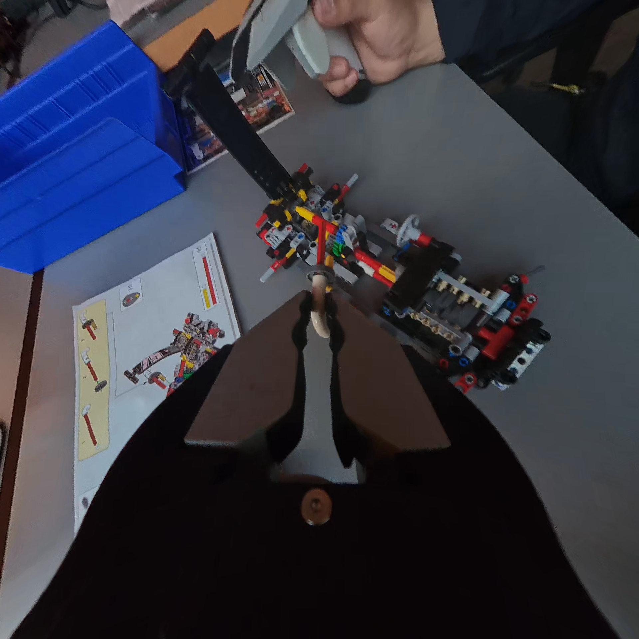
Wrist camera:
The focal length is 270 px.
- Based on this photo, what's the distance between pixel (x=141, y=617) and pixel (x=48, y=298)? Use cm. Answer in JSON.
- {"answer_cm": 46.4}
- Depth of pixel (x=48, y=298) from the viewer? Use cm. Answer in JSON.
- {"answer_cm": 35.4}
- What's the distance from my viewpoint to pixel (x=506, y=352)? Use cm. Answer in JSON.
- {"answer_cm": 15.8}
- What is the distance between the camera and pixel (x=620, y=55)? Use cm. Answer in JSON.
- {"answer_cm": 69.5}
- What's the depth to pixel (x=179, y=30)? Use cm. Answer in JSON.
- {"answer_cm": 35.4}
